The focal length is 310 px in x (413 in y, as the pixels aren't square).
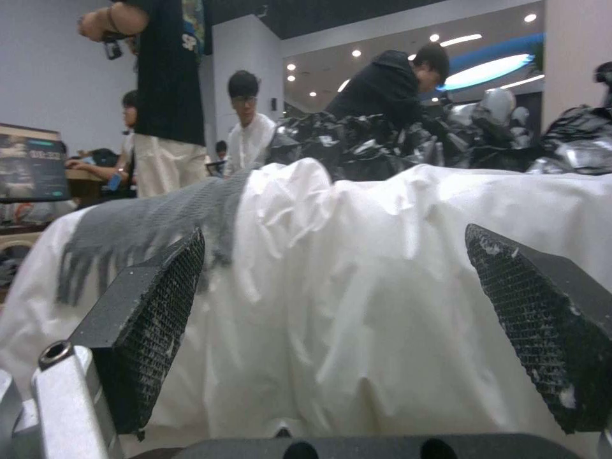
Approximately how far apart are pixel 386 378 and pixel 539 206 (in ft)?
0.66

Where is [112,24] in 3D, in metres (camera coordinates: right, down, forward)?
(-0.685, -0.541, 1.070)

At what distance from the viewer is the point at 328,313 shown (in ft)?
1.09

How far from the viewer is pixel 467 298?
0.999ft

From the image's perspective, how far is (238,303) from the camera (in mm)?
404

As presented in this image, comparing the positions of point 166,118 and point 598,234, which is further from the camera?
point 166,118

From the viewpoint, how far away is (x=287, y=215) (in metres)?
0.40

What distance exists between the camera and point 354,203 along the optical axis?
0.35 metres

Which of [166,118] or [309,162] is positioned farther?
[166,118]

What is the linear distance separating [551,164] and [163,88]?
1.25 metres

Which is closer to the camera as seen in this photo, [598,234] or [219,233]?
[598,234]

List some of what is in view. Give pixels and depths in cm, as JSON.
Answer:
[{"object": "white bedding", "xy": [357, 286], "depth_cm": 31.6}]

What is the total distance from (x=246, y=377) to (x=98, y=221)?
1.270ft

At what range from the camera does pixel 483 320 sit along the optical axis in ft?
0.98

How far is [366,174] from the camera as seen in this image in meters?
0.76

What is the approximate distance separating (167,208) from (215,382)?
0.753 ft

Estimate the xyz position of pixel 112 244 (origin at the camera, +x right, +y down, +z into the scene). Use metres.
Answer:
(-0.340, 0.021, 0.533)

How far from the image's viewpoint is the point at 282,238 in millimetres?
396
